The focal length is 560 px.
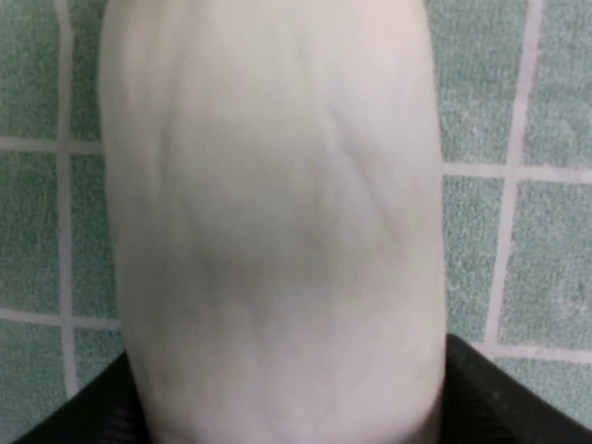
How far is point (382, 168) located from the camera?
7.9cm

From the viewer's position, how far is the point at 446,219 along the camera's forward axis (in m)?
0.127

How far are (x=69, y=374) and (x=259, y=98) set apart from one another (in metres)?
0.097

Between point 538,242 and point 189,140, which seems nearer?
point 189,140

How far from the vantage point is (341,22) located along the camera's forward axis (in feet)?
0.249

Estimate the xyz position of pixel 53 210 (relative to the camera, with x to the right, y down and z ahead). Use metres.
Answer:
(-0.057, -0.003, 0.129)

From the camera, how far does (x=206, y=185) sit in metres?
0.075

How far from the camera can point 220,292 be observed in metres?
0.077

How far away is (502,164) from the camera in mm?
125

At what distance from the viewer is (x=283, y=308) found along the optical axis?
3.06 inches

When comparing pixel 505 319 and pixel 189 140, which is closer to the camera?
pixel 189 140

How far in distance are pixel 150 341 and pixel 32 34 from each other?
80 millimetres

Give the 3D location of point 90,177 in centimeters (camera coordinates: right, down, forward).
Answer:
(-4.7, -1.0, 12.8)

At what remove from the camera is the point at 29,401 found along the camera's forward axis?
0.138 meters

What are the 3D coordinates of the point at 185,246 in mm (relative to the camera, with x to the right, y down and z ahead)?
(-15, 3, 77)

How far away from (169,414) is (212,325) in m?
0.017

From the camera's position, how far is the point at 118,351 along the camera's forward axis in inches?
5.34

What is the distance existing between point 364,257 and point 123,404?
4.5 centimetres

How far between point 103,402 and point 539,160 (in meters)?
0.101

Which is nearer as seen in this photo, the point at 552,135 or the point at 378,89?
the point at 378,89

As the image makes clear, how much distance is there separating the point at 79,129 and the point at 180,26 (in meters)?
0.061
